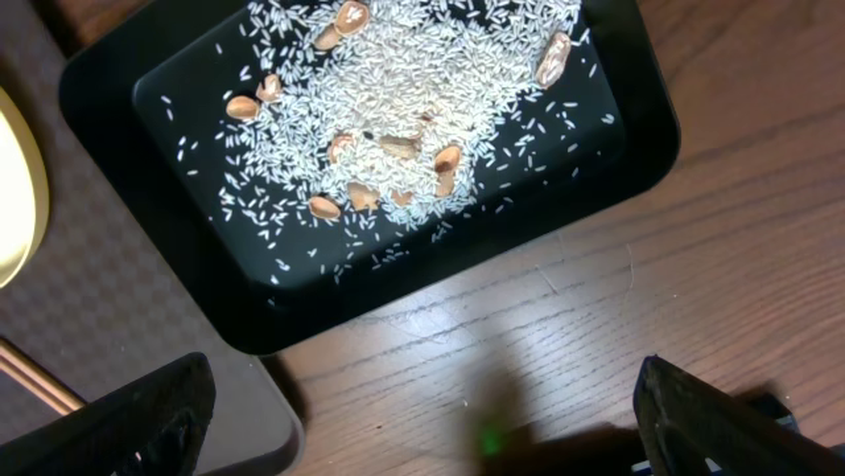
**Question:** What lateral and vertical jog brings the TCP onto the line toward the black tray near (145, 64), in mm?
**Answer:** 155 mm left / 60 mm up

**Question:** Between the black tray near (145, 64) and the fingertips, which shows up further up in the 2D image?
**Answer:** the black tray near (145, 64)

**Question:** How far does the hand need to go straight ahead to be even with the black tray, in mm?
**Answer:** 184 mm

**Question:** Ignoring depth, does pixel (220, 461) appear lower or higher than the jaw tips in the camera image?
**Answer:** lower

